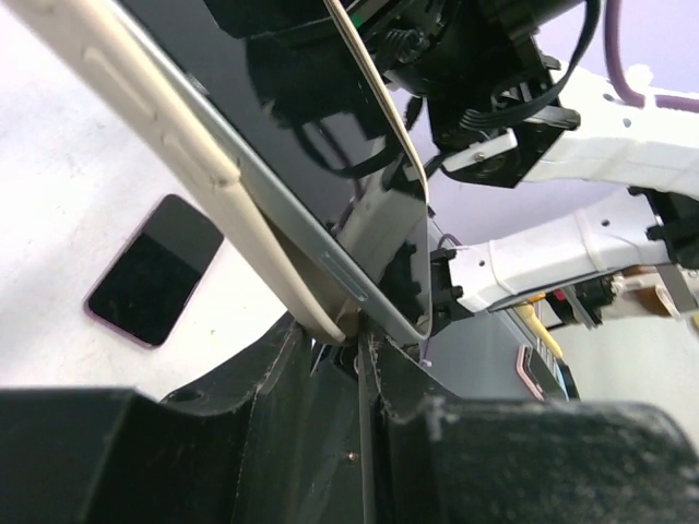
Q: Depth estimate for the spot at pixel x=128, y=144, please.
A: Around 0.418 meters.
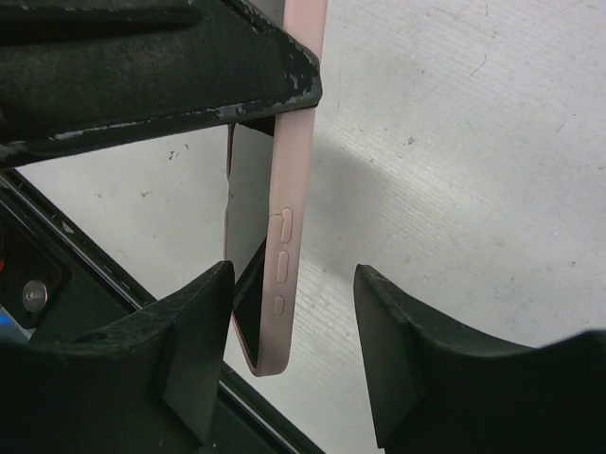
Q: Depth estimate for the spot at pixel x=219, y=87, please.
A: Around 0.088 meters.
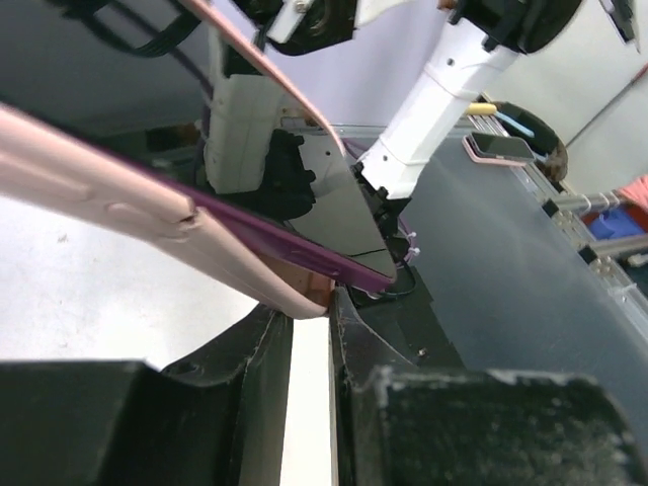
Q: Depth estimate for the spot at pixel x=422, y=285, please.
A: Around 0.604 meters.
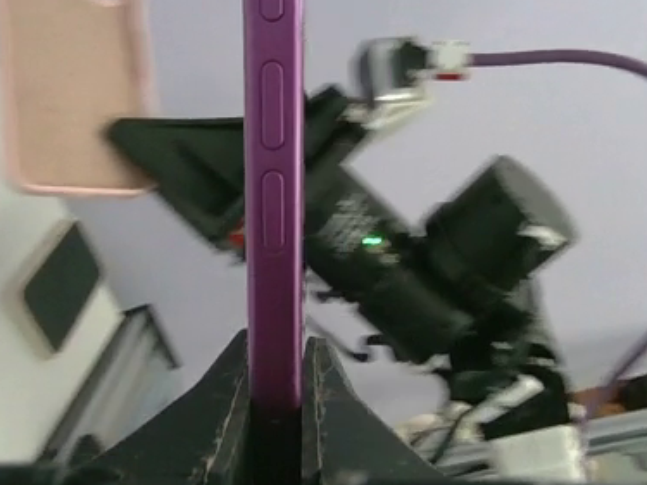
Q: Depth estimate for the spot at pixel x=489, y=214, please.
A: Around 0.326 meters.
